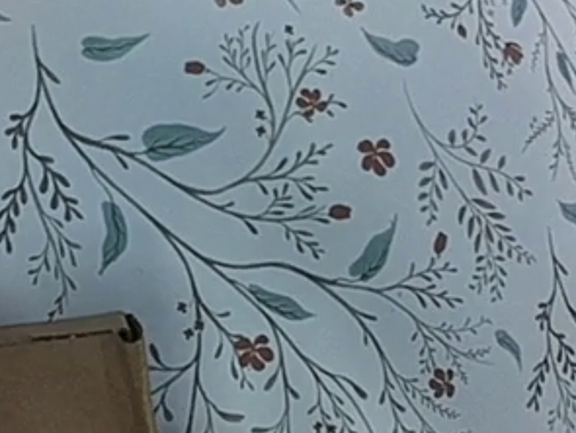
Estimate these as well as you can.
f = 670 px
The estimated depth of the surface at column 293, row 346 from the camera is 26.6 cm.
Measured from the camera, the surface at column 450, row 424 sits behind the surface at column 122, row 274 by 4.0 cm.
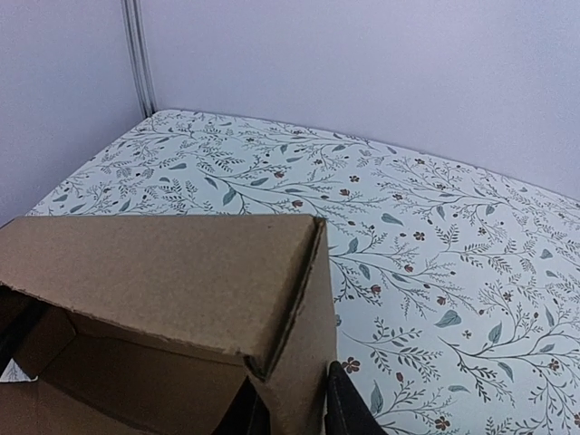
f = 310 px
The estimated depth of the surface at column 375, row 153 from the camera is 53.1 cm.
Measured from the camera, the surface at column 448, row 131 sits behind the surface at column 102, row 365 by 35.5 cm.
